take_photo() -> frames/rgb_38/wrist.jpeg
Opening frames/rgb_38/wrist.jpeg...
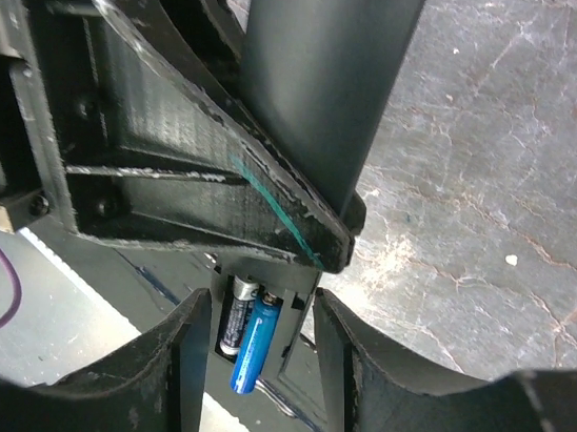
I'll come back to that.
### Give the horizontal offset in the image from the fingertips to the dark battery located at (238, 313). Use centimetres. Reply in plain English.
Maybe 0.8 centimeters left.

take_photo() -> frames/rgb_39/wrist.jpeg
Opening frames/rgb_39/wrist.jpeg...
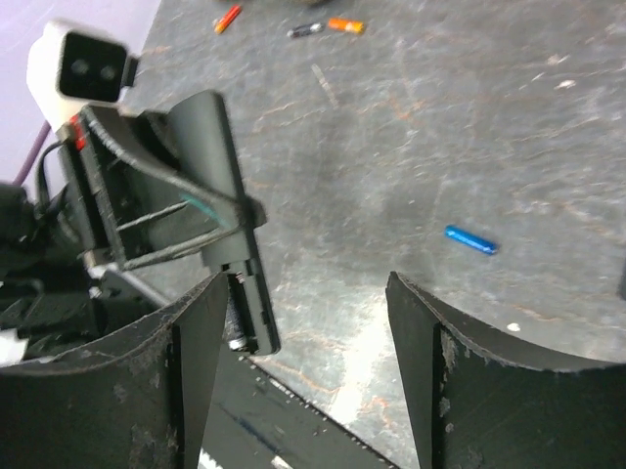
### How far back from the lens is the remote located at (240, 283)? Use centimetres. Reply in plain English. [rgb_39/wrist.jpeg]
21.4 centimeters or so.

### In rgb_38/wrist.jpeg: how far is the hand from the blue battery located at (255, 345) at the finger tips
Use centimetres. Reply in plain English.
1.9 centimeters from the fingertips.

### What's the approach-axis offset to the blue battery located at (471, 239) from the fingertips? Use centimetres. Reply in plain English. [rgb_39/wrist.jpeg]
That'd be 11.6 centimeters.

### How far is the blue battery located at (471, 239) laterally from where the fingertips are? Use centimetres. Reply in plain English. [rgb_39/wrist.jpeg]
Roughly 13.8 centimeters right for the blue battery located at (471, 239).

